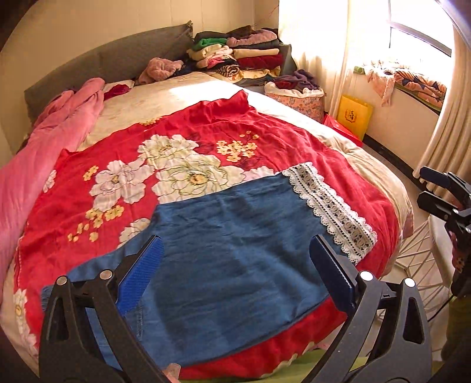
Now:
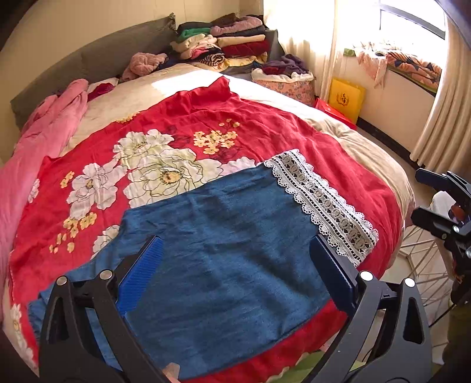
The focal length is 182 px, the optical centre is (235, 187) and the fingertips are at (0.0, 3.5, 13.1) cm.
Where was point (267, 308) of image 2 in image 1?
[284, 292]
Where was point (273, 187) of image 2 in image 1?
[290, 193]
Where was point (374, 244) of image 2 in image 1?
[373, 244]
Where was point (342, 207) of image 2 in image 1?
[346, 212]
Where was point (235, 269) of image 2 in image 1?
[258, 259]
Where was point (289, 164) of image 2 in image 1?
[303, 174]
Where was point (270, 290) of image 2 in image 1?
[286, 277]
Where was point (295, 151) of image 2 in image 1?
[308, 163]
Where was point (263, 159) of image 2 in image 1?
[280, 169]
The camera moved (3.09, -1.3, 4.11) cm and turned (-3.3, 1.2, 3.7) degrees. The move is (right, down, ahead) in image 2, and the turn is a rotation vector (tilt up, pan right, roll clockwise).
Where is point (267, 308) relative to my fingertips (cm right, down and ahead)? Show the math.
Match in image 1: (284, 292)
Lens distortion: too large to triangulate
Depth by eye ≈ 16.3 cm
Right of the camera ≈ 3.5 cm
Down from the camera ≈ 13.0 cm
From the fingertips = (right, down, depth) - fingertips = (3.5, 13.0, 16.3) - (0.0, 3.5, 13.1) = (3.5, 9.5, 3.2) cm
Between the fingers? no
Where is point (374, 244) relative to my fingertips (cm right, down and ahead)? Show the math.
Match in image 1: (373, 244)
Lens distortion: large, but it mostly cancels out here
Without the rotation = (373, 244) rotated by (3.3, -1.2, -3.7) degrees = (368, 223)
Disparity in y = 223 - 244 = -21 px
Pixels from centre = 223 - 187 = 36 px
Depth = (focal length × move down - pixels from centre × move ahead) / disparity = (182 × (-1.3) - 36 × 4.11) / (-21) = (-236.6 - 147.96) / (-21) = -384.56 / (-21) = 18.3 cm
Right of the camera ≈ 18.7 cm
Down from the camera ≈ 7.7 cm
From the fingertips = (right, down, depth) - fingertips = (18.7, 7.7, 18.3) - (0.0, 3.5, 13.1) = (18.7, 4.2, 5.2) cm
Between the fingers? no
